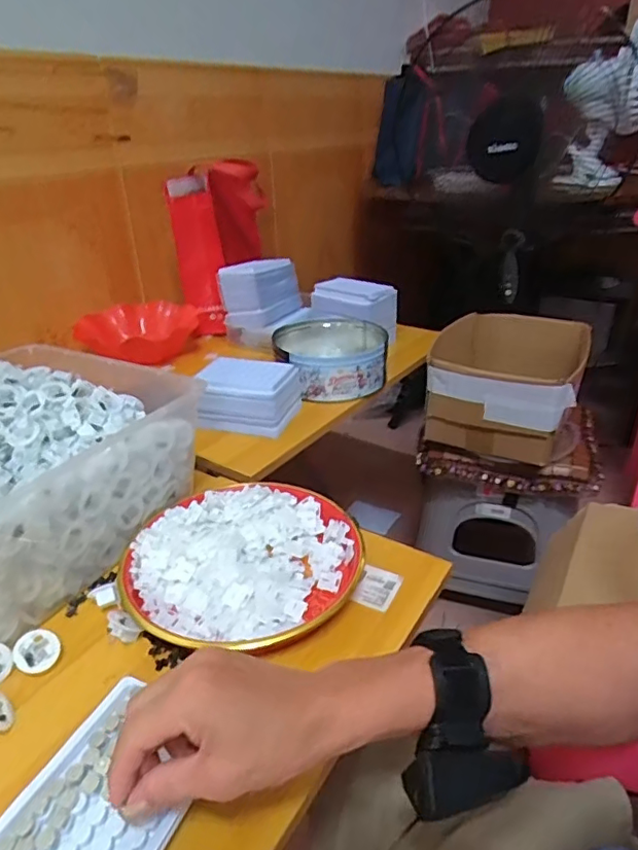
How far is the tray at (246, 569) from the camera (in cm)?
55.1
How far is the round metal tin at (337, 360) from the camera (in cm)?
94.4
